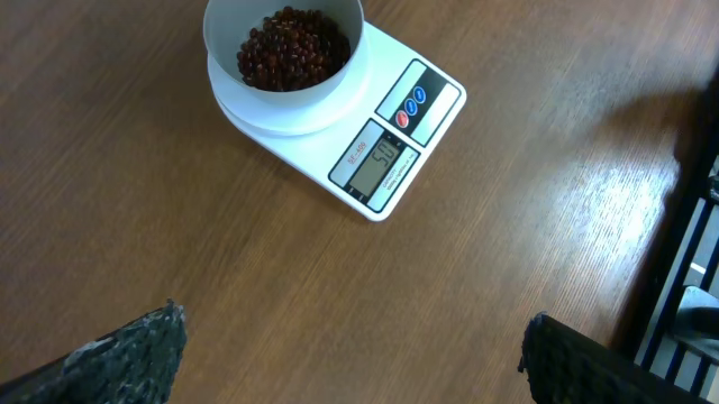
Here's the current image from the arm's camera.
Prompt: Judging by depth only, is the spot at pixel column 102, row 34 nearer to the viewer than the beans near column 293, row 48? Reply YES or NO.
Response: NO

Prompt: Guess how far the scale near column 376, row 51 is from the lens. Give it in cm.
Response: 33.7cm

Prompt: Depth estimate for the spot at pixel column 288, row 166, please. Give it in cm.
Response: 33.7cm

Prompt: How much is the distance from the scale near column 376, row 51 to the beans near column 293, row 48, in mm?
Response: 78mm

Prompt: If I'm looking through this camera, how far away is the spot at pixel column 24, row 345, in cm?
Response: 30.0cm

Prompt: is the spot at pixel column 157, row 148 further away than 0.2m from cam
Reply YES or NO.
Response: YES

